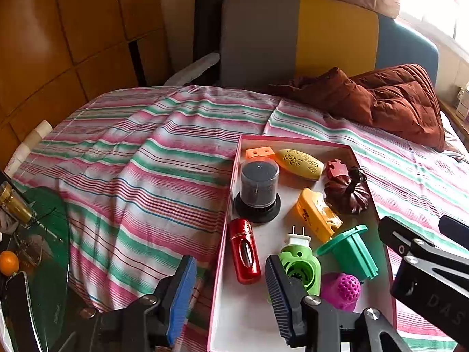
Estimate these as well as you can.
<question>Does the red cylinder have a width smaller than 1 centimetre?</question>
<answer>No.</answer>
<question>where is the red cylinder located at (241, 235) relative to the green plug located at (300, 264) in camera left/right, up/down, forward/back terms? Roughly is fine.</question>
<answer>5 centimetres to the left, 2 centimetres up, 4 centimetres forward.</answer>
